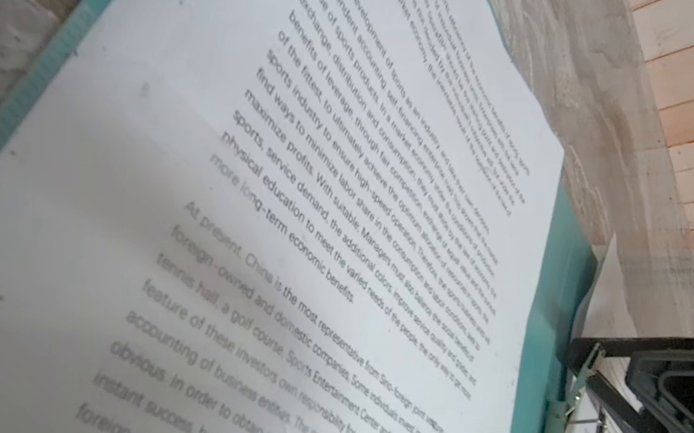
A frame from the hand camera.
Who is nearer to the camera, the spot at pixel (246,356) or the spot at pixel (70,74)?
=> the spot at pixel (70,74)
how far away is the files @ (221,296) from the spot at pixel (105,114)
Report lengths in mm.
=> 42 millimetres
Between the spot at pixel (325,107) and the files @ (221,296), which is nearer the lens?
=> the files @ (221,296)
For this photo, is the spot at pixel (455,90) or the spot at pixel (105,114) closer to the camera?
=> the spot at pixel (105,114)
Work out which of the spot at pixel (553,33) and the spot at pixel (192,238) is closer to the camera.
=> the spot at pixel (192,238)
